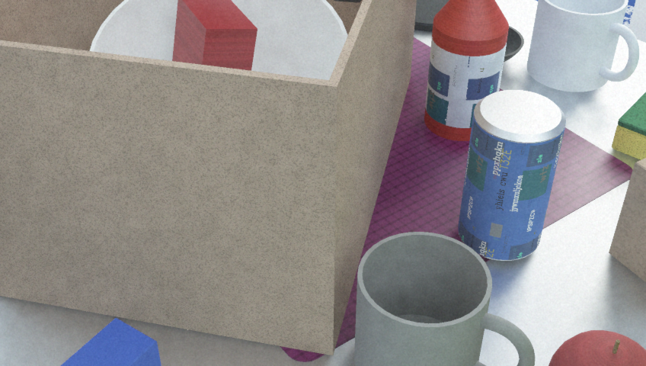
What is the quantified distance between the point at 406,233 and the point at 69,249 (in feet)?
0.762

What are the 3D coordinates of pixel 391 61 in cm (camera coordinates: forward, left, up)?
(68.6, -5.7, 10.0)

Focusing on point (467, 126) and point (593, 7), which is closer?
point (467, 126)

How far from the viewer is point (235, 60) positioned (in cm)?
62.9

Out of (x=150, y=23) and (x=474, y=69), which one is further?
(x=474, y=69)

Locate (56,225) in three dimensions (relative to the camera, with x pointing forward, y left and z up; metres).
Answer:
(0.567, 0.180, -0.029)

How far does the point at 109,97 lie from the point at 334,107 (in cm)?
13.5

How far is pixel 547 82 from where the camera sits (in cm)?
86.2

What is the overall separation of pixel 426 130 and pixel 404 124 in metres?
0.022

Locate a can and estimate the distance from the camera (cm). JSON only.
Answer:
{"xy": [510, 173], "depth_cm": 60.2}

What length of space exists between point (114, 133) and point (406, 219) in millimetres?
282

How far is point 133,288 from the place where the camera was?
1.933 feet

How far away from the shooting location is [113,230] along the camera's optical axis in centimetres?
55.7

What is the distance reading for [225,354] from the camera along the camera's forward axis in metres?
0.587

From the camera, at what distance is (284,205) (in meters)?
0.509

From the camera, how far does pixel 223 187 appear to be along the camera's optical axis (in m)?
0.511

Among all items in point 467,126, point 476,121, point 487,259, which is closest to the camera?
point 476,121

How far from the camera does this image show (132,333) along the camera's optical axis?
534 millimetres
